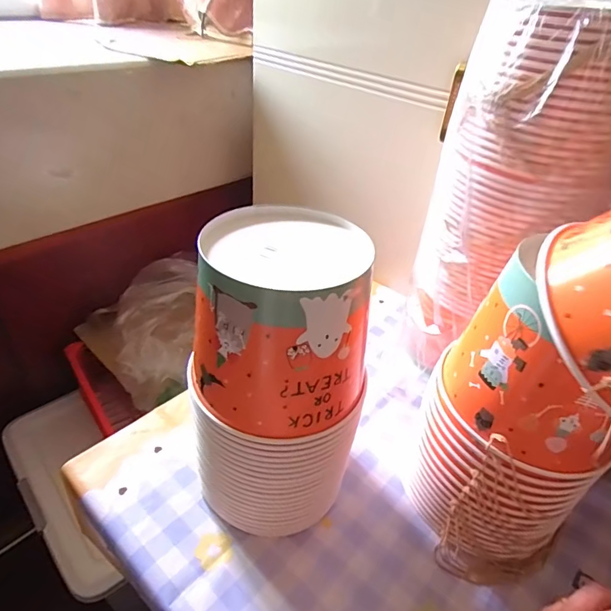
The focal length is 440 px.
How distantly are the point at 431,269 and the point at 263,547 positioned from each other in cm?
35.8

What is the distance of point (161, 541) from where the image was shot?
417 millimetres

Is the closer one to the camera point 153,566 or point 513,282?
point 513,282

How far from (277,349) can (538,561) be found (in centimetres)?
36.2

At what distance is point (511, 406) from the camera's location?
342 mm

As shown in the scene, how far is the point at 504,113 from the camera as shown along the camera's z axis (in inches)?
16.11

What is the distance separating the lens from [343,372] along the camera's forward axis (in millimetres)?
339

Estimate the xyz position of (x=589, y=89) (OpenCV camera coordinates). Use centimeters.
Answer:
(22.8, -17.3, 36.1)

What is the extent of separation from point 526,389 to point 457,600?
221mm

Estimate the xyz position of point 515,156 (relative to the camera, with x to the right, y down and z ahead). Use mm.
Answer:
(197, -140, 420)

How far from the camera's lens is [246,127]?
3.583 feet

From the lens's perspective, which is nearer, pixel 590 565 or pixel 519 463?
pixel 519 463

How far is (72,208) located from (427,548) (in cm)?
90.1

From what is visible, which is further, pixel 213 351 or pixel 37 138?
pixel 37 138

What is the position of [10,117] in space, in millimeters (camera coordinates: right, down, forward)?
(-451, -288, 673)

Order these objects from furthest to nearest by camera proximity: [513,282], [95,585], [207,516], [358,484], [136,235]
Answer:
[136,235]
[95,585]
[358,484]
[207,516]
[513,282]

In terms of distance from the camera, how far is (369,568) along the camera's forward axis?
0.418m

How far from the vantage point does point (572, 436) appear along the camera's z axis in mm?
329

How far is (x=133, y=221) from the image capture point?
94.4 cm

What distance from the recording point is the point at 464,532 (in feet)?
1.364

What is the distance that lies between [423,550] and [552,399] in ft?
0.739

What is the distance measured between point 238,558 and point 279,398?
196mm

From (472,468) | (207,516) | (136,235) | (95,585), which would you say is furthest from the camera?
(136,235)
